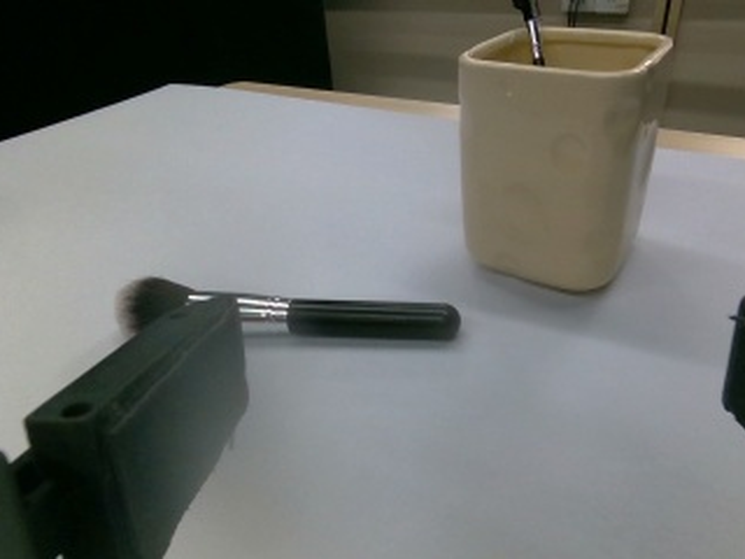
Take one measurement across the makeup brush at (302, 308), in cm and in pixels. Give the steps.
Actual size ≈ 15.9 cm
Endpoints: (117, 304), (457, 313)
Size in pixels = √((457 - 117)² + (313 - 304)²) = 340 px
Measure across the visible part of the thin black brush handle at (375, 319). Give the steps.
Actual size ≈ 8.0 cm
Endpoints: (287, 316), (459, 322)
Size in pixels = √((459 - 287)² + (322 - 316)²) = 172 px
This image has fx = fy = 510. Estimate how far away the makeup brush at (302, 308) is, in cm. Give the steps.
Distance = focal length · actual size / size in pixels = 510 · 15.9 / 340 = 23.9 cm
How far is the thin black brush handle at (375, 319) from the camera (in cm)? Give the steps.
Distance = focal length · actual size / size in pixels = 510 · 8.0 / 172 = 23.7 cm
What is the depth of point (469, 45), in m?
1.521
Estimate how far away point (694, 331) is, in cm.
22.8
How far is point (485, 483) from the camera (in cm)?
17.5
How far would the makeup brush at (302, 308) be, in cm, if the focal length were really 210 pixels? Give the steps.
Distance = focal length · actual size / size in pixels = 210 · 15.9 / 340 = 9.8 cm
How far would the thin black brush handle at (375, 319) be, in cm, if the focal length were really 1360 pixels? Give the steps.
Distance = focal length · actual size / size in pixels = 1360 · 8.0 / 172 = 63.3 cm
